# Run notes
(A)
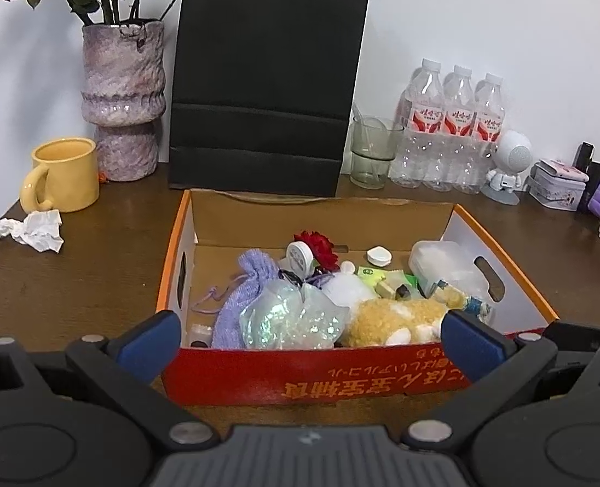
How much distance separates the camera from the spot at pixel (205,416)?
283 millimetres.
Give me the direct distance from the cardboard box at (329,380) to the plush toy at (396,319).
72 millimetres.
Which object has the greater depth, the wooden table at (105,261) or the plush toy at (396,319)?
The wooden table.
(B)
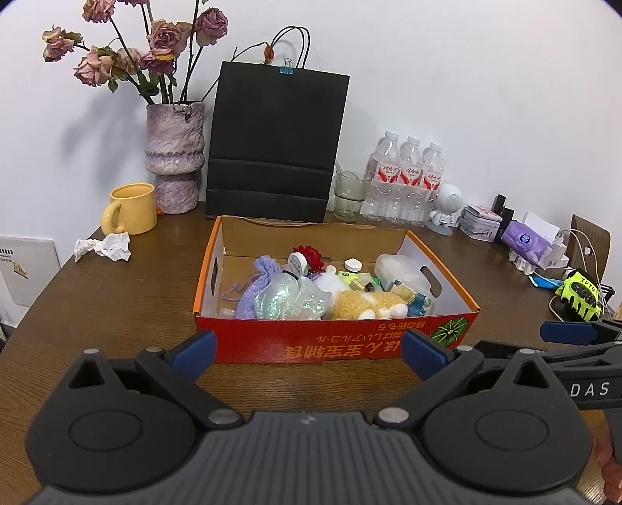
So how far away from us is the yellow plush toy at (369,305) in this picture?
319 millimetres.
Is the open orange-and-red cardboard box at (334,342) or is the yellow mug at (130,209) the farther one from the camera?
The yellow mug.
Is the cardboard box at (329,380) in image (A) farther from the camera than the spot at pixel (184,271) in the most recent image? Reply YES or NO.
NO.
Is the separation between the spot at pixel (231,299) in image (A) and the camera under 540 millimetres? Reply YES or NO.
YES.
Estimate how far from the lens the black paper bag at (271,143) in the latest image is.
537 millimetres.
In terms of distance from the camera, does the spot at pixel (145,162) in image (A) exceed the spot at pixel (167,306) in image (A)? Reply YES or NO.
YES.
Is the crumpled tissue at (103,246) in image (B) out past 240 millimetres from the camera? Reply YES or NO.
YES.
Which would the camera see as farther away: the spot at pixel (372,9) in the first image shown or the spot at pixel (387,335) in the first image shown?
The spot at pixel (372,9) in the first image shown.
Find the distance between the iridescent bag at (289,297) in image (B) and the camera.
280 millimetres.
